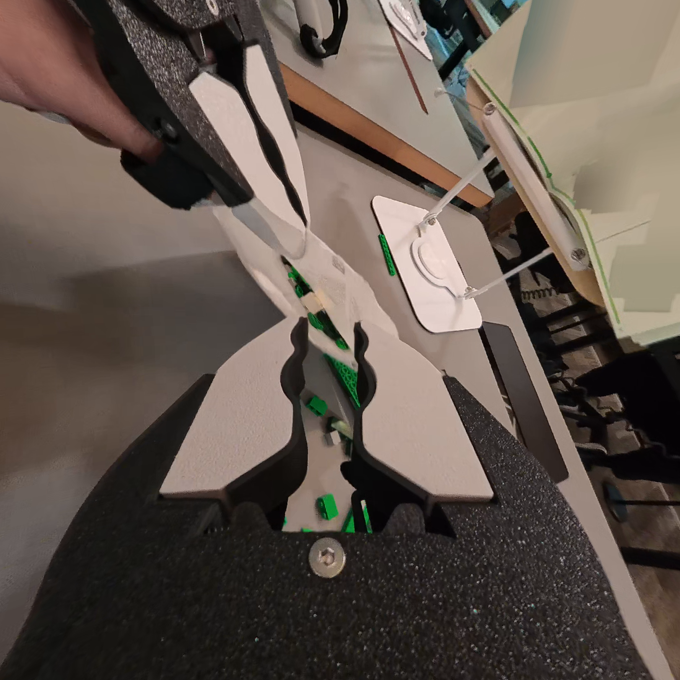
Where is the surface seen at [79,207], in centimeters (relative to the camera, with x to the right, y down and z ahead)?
(-19.0, -9.5, 21.9)

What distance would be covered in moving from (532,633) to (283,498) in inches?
2.03

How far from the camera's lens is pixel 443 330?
43.1 centimetres

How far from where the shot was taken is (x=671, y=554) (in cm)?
140.9

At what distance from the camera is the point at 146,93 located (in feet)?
0.305

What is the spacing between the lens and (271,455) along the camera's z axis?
0.068 m

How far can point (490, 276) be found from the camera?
610mm

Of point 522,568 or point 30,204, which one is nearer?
point 522,568

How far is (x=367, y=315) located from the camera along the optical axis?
0.162 meters

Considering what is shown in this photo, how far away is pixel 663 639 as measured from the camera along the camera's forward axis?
181.5 centimetres

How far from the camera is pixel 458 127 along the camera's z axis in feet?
2.339

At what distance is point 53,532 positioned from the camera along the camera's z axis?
0.150 meters

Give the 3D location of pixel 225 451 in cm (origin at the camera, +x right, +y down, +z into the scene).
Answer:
(-2.6, 2.6, 6.9)

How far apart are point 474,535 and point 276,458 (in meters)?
0.041

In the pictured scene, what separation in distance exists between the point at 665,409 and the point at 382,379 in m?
1.835

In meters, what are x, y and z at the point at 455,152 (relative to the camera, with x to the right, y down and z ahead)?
(0.229, -0.374, 0.632)

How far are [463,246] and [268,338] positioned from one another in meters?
0.572

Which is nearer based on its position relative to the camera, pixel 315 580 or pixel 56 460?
pixel 315 580

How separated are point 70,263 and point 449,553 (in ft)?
0.869

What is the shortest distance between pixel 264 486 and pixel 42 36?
15.1 cm

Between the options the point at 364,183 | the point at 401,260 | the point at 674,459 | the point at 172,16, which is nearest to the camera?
the point at 172,16

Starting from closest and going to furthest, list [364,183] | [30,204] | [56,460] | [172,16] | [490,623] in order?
[490,623], [172,16], [56,460], [30,204], [364,183]

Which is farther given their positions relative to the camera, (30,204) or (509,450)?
(30,204)
